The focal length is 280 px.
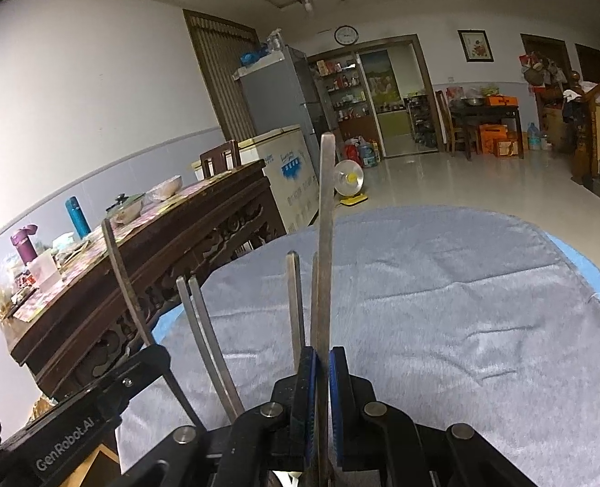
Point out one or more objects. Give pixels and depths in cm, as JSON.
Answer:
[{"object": "grey cloth", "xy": [474, 324], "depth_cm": 30.7}]

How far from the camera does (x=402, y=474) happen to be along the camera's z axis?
0.04m

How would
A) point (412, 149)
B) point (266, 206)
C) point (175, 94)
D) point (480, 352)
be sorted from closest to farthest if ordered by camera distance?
point (480, 352) < point (266, 206) < point (175, 94) < point (412, 149)

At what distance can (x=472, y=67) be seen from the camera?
3.16 meters

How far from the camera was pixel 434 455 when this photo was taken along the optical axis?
5.3cm

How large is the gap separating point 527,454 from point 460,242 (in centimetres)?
41.9

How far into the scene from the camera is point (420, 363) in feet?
0.95

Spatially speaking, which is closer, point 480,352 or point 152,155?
point 480,352

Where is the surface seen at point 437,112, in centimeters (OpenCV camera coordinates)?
(212.8, -218.7, 378.5)

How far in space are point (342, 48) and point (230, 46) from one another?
78.02 inches

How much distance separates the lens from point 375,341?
34.7cm

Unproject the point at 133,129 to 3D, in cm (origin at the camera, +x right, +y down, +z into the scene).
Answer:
(-113.8, -81.7, 157.2)

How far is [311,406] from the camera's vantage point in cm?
7.8

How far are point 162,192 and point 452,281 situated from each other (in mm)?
972

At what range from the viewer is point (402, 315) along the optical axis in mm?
373

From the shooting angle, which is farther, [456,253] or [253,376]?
[456,253]

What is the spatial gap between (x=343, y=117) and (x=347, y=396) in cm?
483.2

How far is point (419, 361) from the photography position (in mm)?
293
